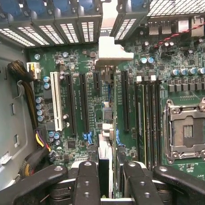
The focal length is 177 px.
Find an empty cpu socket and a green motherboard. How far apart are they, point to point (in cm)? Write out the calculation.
Empty cpu socket: pixel (188, 131), depth ≈ 27.1 cm
Green motherboard: pixel (132, 124), depth ≈ 27.1 cm
Difference across the image ≈ 8.9 cm
Depth difference = 27.1 - 27.1 = 0.0 cm
Straight-line distance = sqrt(difference across the image^2 + depth difference^2) = sqrt(8.9^2 + 0.0^2) = 8.9 cm
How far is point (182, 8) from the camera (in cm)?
20.4
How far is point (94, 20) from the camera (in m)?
0.161
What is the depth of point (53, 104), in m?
0.268
